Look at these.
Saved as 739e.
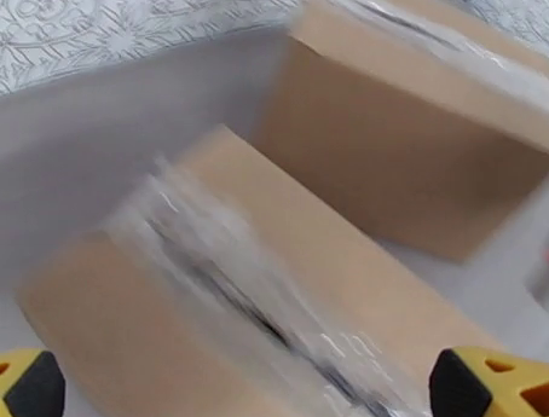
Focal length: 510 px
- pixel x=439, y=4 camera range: 38.3 centimeters
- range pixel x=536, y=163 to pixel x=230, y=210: 23.6 centimeters
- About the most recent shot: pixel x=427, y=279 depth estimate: 43.4 centimeters
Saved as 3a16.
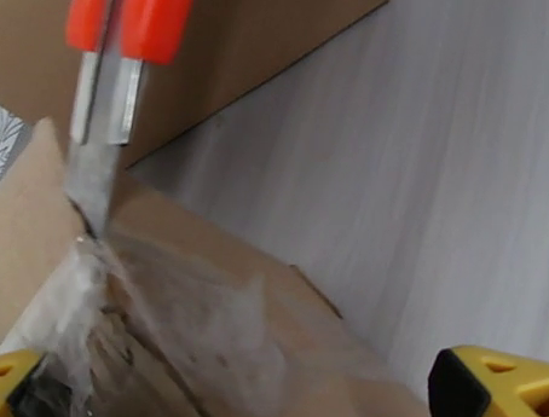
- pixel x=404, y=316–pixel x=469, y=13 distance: 17.0 centimeters
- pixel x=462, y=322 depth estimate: 21.4 centimeters
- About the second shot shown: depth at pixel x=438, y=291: 22.5 centimeters
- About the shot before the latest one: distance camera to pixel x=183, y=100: 47.6 centimeters
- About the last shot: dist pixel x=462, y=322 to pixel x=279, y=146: 14.4 centimeters
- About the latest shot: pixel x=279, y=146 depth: 29.4 centimeters
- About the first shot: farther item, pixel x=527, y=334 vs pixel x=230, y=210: pixel x=527, y=334
